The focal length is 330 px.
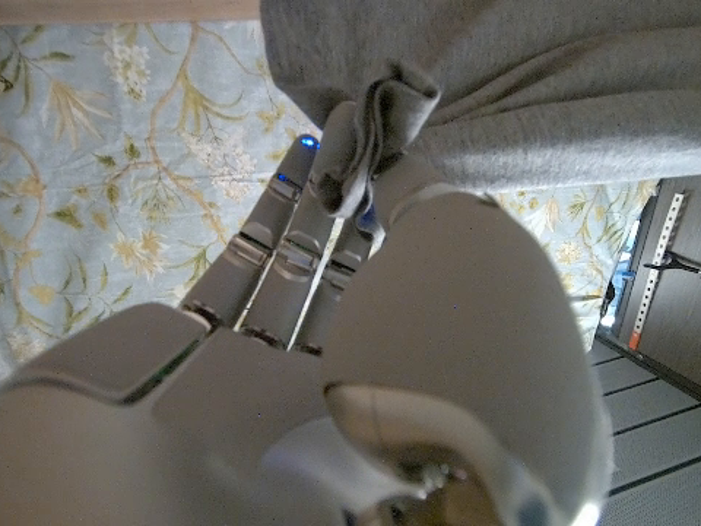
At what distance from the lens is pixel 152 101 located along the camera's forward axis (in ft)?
1.893

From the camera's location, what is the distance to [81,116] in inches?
21.83

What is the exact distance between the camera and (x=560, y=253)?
95.8cm

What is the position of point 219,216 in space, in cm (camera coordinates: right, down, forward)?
(-26.9, -8.6, 66.3)

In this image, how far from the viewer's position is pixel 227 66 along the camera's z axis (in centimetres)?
59.3

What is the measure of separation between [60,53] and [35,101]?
0.280 ft

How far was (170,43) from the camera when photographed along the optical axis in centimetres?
56.1

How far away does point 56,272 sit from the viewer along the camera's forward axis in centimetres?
61.0

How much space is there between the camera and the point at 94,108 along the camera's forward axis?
21.91 inches

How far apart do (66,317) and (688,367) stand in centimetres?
261.6

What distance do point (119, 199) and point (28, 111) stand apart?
17.4cm

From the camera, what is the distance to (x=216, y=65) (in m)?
0.588

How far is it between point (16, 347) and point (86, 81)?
502 millimetres

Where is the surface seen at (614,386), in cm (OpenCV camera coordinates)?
(139.7, 61.0, 178.2)

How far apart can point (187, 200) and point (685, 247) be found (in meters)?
2.368

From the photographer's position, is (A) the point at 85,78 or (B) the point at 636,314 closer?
(A) the point at 85,78

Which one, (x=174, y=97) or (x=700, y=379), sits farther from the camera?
(x=700, y=379)

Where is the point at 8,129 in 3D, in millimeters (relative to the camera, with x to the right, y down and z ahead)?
(-576, -207, 532)

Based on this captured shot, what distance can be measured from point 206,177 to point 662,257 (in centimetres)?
236.0

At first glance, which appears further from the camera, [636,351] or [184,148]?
[636,351]

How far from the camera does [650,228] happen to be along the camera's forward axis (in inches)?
76.35
